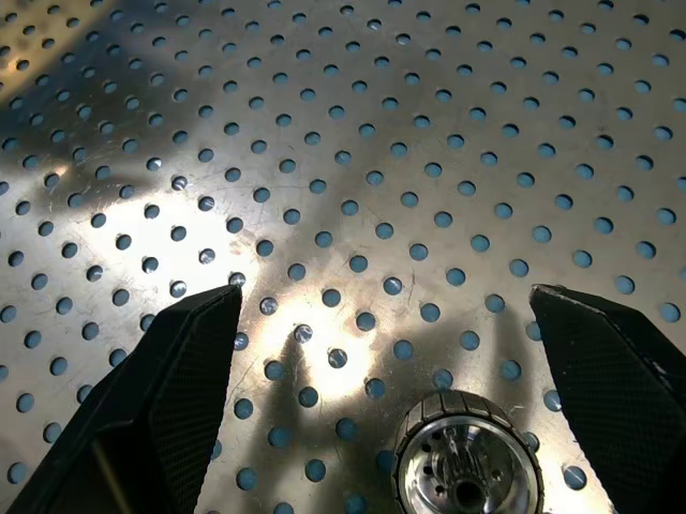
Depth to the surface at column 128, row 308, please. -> 14.2 centimetres
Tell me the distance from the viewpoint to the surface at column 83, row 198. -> 15.7 centimetres
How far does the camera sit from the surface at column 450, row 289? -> 13.7 centimetres
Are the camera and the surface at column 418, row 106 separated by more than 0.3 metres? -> no
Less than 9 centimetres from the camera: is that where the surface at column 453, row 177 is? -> no
